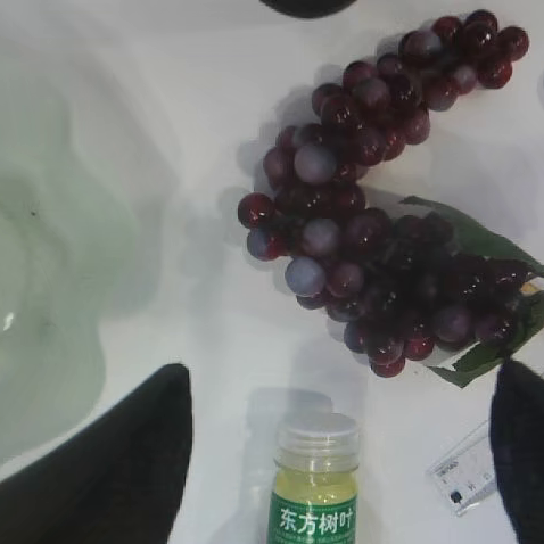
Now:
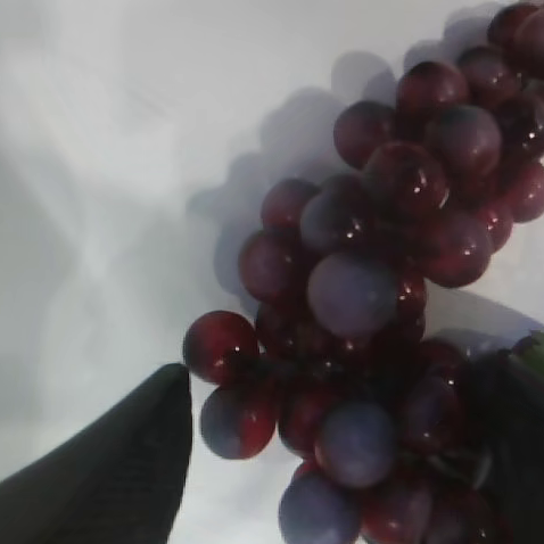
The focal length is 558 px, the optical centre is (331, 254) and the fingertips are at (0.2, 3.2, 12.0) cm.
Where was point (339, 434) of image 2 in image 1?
[311, 228]
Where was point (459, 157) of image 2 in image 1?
[367, 102]
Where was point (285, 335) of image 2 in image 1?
[287, 198]
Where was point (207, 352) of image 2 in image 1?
[249, 213]
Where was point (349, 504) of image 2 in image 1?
[319, 265]
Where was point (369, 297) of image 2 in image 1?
[321, 163]
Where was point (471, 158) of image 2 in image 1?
[373, 103]
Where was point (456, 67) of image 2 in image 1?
[375, 64]
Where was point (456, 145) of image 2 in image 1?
[365, 96]
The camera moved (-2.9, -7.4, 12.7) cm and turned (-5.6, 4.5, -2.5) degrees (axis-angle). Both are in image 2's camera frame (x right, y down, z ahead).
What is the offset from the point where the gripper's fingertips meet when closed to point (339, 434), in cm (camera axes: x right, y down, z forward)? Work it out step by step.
In image 1: (311, 228)
Lens distortion: small
Without the rotation = (311, 228) rotated by (5.6, -4.5, 2.5) degrees = (269, 171)
Parallax in y = 171 - 434 = -263 px
Pixels from centre = 171 - 254 = -83 px
Depth = (focal length · move down - pixels from centre · move ahead) / parallax = (558 · (-7.4) - (-83) · 12.7) / (-263) = (-4129.2 - (-1054.1)) / (-263) = -3075.1 / (-263) = 11.7 cm
Right of the camera = (x - centre x) · depth / focal length = (339 - 331) · 11.7 / 558 = 0.2 cm
Down from the camera = (y - centre y) · depth / focal length = (434 - 254) · 11.7 / 558 = 3.8 cm
Offset = (right, down, depth) - fingertips = (0.2, 3.8, 11.7) - (0.2, 3.2, 12.0) = (0.0, 0.6, -0.3) cm
Between the fingers? yes
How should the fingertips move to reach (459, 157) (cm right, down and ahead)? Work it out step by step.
In image 1: (367, 102)
Lens distortion: small
Without the rotation = (367, 102) rotated by (5.6, -4.5, 2.5) degrees = (332, 43)
Parallax in x = 332 - 459 = -127 px
Pixels from centre = 332 - 331 = 1 px
Depth = (focal length · move right - pixels from centre · move ahead) / parallax = (558 · (-2.9) - 1 · 12.7) / (-127) = (-1618.2 - 12.7) / (-127) = -1630.9 / (-127) = 12.8 cm
Right of the camera = (x - centre x) · depth / focal length = (459 - 331) · 12.8 / 558 = 2.9 cm
Down from the camera = (y - centre y) · depth / focal length = (157 - 254) · 12.8 / 558 = -2.2 cm
Offset = (right, down, depth) - fingertips = (2.9, -2.2, 12.8) - (0.2, 3.2, 12.0) = (2.7, -5.4, 0.8) cm
Between the fingers? no
